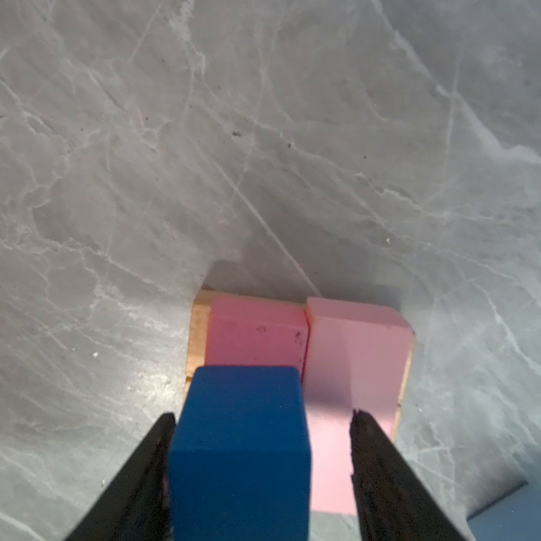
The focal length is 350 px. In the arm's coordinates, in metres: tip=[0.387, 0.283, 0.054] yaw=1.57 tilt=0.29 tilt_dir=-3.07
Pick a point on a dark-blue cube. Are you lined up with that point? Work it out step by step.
Dark-blue cube: at (240, 452)
Where the gripper would land: (261, 431)
Gap right in the picture: about -0.004 m
Gap up in the picture: about 0.012 m, after correcting for the viewing angle (in raw pixels, the point is below the landing spot)
Picture right, in the arm's axes = (cos(yaw), sin(yaw)) = (cos(1.57), sin(1.57)) = (0.001, 1.000)
Picture up, in the arm's axes = (-sin(yaw), cos(yaw)) = (-1.000, 0.001)
Move = gap right * picture right + gap up * picture up = -0.004 * (0.001, 1.000) + 0.012 * (-1.000, 0.001) = (-0.012, -0.004) m
Goal = tip + move = (0.387, 0.283) + (-0.012, -0.004) = (0.375, 0.279) m
Distance to move = sqrt((-0.012)^2 + (-0.004)^2) = 0.013 m
Lined up (within 0.02 m)? 0.013 < 0.02, so yes
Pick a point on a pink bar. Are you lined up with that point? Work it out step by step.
Pink bar: at (257, 330)
Where the gripper would land: (261, 431)
Gap right in the picture: about -0.001 m
Gap up in the picture: about 0.023 m
Picture right, in the arm's axes = (cos(yaw), sin(yaw)) = (cos(1.57), sin(1.57)) = (0.001, 1.000)
Picture up, in the arm's axes = (-sin(yaw), cos(yaw)) = (-1.000, 0.001)
Move = gap right * picture right + gap up * picture up = -0.001 * (0.001, 1.000) + 0.023 * (-1.000, 0.001) = (-0.023, -0.001) m
Goal = tip + move = (0.387, 0.283) + (-0.023, -0.001) = (0.364, 0.282) m
Distance to move = sqrt((-0.023)^2 + (-0.001)^2) = 0.023 m
Lined up (within 0.02 m)? 0.023 >= 0.02, so no
